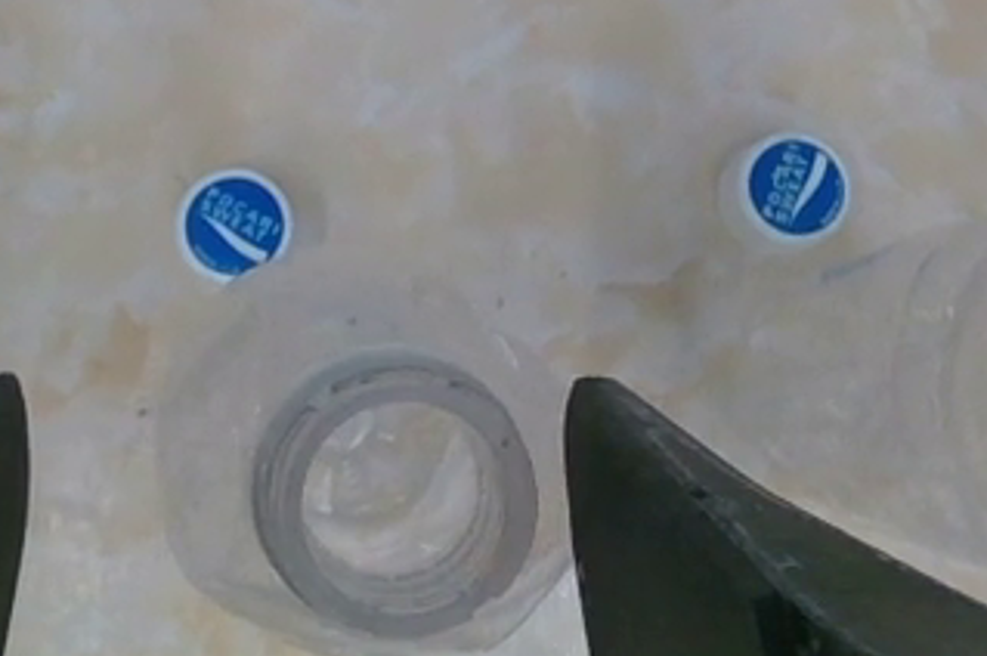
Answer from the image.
left or right: which way must the blue cap at pixel (236,218) shift to be centred horizontally in the frame?

right

Is the blue cap at pixel (236,218) wider than a width of 65 millimeters? Write 1 for yes and 0 for no.

0

